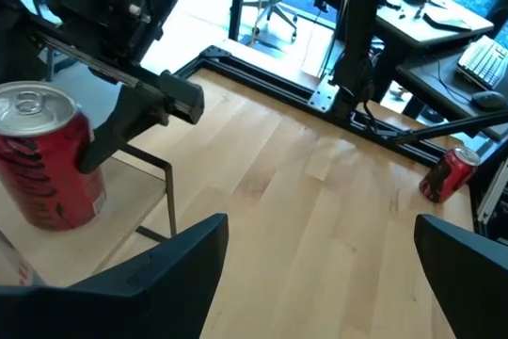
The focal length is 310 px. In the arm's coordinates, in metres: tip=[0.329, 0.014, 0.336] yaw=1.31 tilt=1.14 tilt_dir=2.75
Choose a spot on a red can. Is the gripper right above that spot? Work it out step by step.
Red can: pixel (39, 128)
Where the gripper would land: below the image
Error right in the image ≈ -0.165 m
Error up in the image ≈ 0.100 m
Image right, in the arm's axes = (cos(yaw), sin(yaw)) = (cos(1.31), sin(1.31)) = (0.258, 0.966)
Image up, in the arm's axes = (-sin(yaw), cos(yaw)) = (-0.966, 0.258)
Move = error right * image right + error up * image up = -0.165 * (0.258, 0.966) + 0.100 * (-0.966, 0.258) = (-0.139, -0.134) m
New position = tip + move = (0.329, 0.014) + (-0.139, -0.134) = (0.190, -0.120) m
Distance to move = sqrt((-0.139)^2 + (-0.134)^2) = 0.193 m
Lined up (within 0.02 m)? 0.193 >= 0.02, so no
